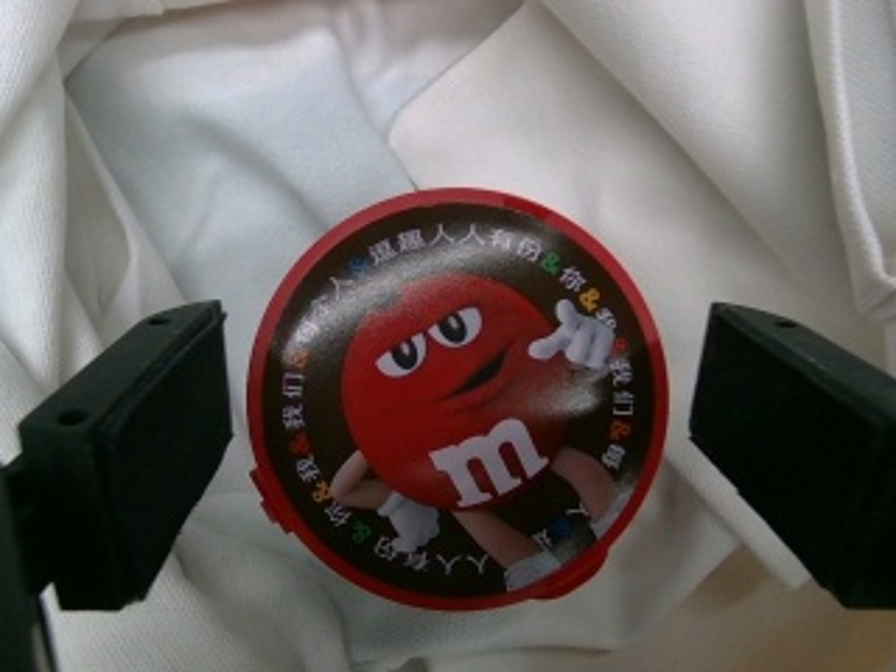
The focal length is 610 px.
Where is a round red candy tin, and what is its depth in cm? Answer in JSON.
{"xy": [457, 368], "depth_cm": 8.9}
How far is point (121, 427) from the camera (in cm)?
6.7
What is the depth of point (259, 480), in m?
0.092
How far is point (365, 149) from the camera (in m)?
0.167
